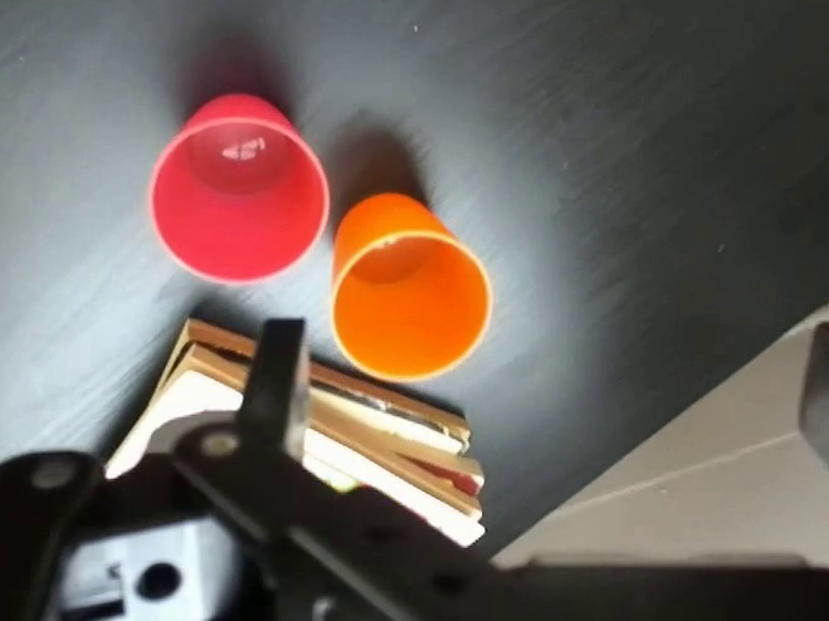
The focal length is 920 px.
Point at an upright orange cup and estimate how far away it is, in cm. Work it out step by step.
Pixel: (411, 304)
Edges: (411, 196), (411, 381)
Size in pixels = 381 - 196 = 185 px
Real size ~ 9.4 cm
Distance from the camera = focal length * real size / size in pixels = 920 * 9.4 / 185 = 46.7 cm
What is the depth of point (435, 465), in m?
0.53
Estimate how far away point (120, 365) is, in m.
0.51
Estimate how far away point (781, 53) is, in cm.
49.6
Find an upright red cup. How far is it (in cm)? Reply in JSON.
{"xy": [237, 203], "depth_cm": 47.4}
